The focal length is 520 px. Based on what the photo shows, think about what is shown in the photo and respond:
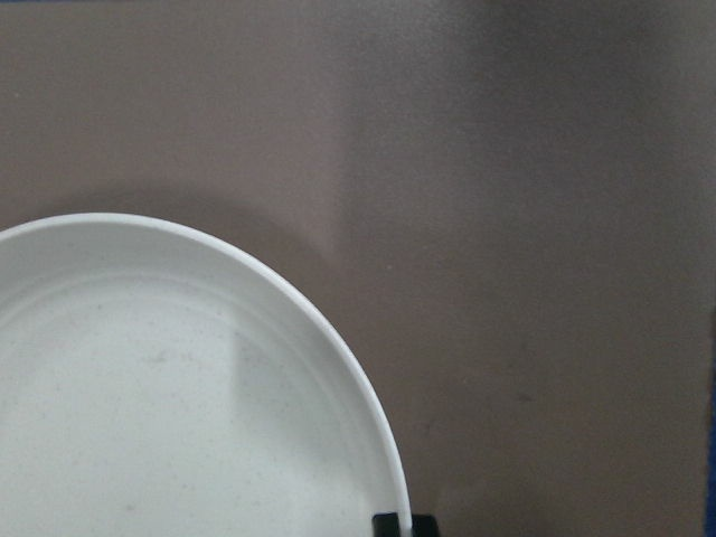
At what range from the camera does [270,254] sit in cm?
18.7

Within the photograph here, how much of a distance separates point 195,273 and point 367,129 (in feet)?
0.256

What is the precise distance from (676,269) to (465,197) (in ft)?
0.237

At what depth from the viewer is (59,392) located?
188 mm

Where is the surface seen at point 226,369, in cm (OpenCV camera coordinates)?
(-4.7, 3.6, 18.3)

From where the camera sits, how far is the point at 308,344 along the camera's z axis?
0.175m

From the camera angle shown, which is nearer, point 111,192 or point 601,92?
point 601,92

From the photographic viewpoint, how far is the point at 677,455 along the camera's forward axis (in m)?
0.170

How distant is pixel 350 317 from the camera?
184mm

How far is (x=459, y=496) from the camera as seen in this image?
179 millimetres

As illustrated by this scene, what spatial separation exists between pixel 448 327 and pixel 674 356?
0.074 meters

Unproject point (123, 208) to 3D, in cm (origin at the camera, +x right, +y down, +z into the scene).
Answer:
(-8.9, -2.2, 19.5)

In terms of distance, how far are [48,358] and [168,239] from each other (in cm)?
6.7

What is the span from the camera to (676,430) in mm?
170

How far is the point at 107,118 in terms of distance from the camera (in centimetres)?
19.5

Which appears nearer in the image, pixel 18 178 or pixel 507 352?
pixel 507 352

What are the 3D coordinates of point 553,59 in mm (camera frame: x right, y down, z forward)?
(65, -70, 174)

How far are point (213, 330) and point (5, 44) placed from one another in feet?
0.460

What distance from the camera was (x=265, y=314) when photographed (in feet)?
0.585

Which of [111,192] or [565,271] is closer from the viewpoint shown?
[565,271]

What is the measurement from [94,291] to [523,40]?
17.1 cm
